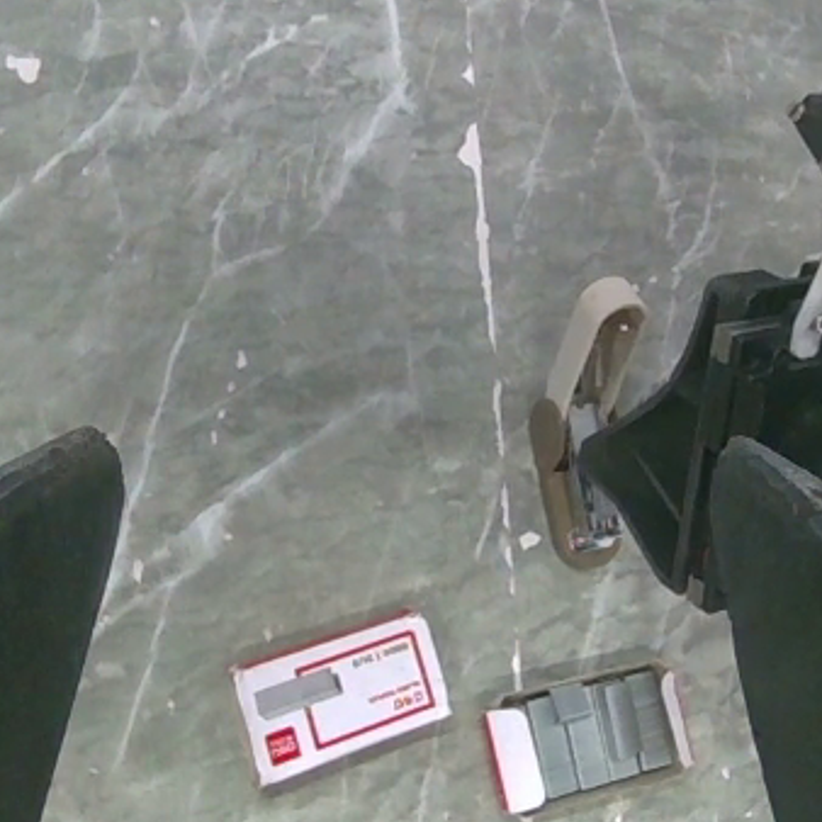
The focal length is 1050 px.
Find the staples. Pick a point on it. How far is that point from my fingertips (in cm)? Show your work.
Where the fingertips would meet: at (411, 453), depth ≈ 14.9 cm
Staples: at (597, 738), depth ≈ 38.3 cm
Ahead = object depth - fingertip depth = 38.3 - 14.9 = 23.4 cm
Right of the fingertips ≈ 5.8 cm
Down from the fingertips ≈ 13.2 cm
Distance = sqrt(ahead^2 + right^2 + down^2) = sqrt(23.4^2 + 5.8^2 + 13.2^2) = 27.5 cm
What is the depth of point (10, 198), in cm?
37.4
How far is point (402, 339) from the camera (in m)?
0.411
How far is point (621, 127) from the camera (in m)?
0.480
